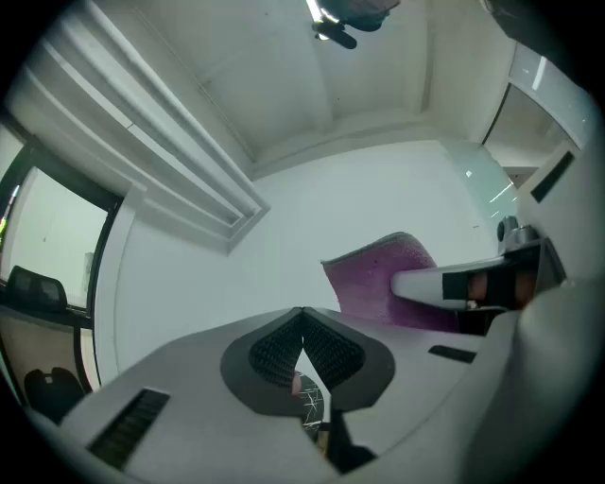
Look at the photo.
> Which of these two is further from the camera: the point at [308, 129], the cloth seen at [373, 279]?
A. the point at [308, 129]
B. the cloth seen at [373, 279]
A
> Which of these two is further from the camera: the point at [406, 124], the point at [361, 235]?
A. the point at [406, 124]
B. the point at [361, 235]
A
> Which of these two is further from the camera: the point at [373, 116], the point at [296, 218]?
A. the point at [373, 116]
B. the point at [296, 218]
A
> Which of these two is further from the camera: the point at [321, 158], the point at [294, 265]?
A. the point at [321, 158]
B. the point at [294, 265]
A
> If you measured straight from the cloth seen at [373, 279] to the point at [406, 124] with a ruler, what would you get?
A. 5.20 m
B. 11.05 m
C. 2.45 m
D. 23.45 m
C
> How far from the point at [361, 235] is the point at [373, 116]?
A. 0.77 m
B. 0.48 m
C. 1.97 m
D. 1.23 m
C
